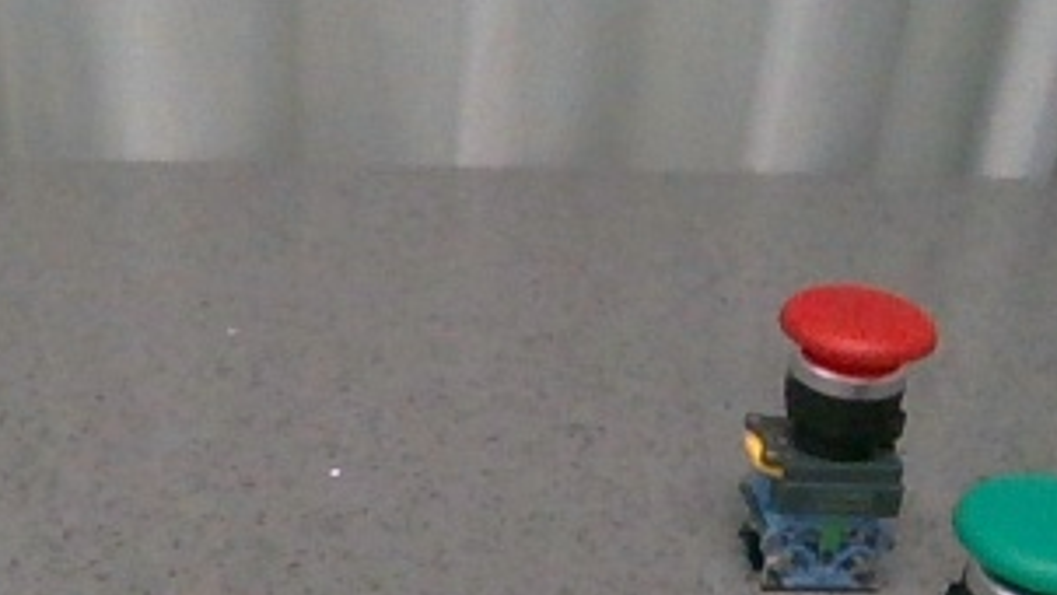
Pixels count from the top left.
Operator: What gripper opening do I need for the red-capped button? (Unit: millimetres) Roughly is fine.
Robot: 36 mm.
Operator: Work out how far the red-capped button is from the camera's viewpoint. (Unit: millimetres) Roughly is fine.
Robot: 340 mm.
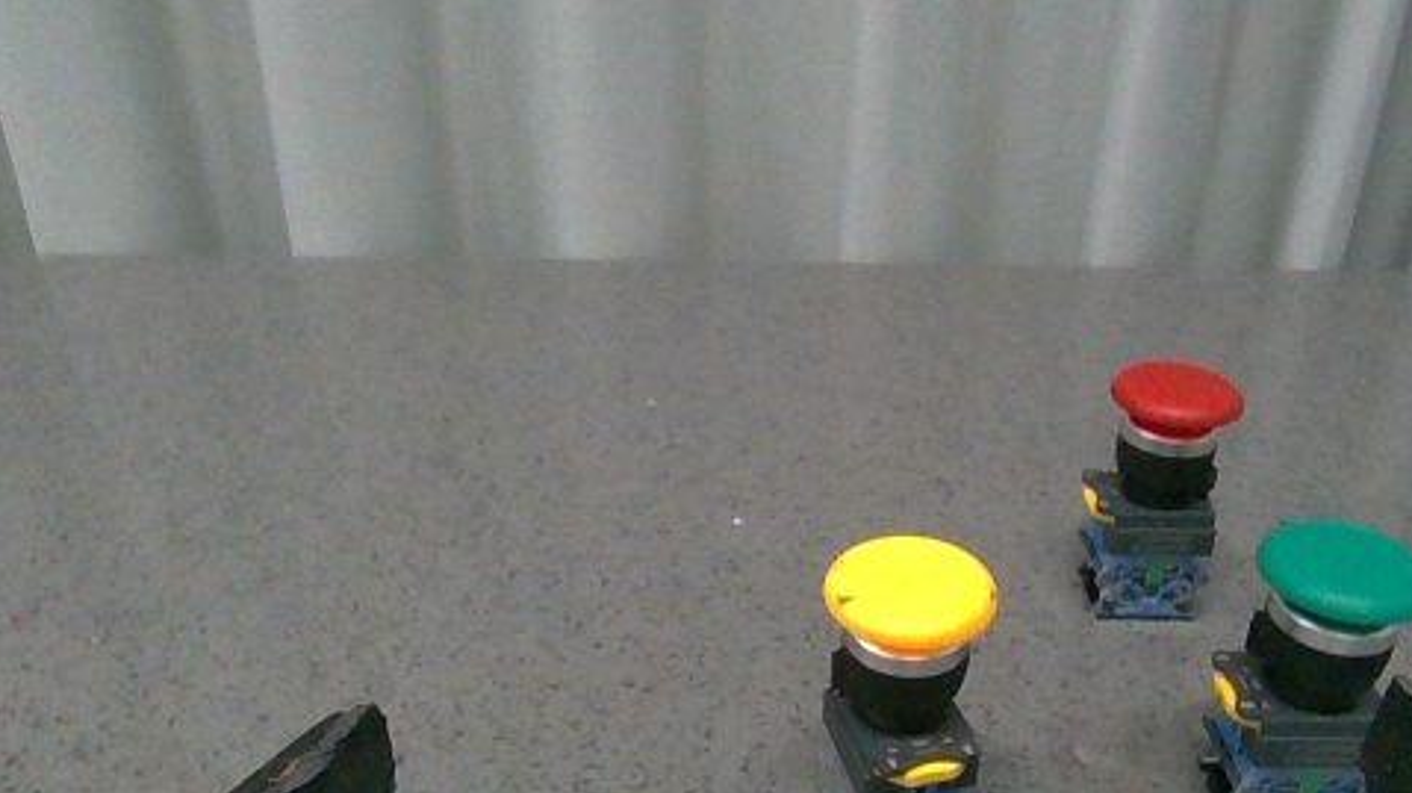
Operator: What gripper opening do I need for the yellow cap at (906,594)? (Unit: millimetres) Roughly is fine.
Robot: 37 mm.
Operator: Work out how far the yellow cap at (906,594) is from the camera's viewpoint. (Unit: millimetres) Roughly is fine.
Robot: 259 mm.
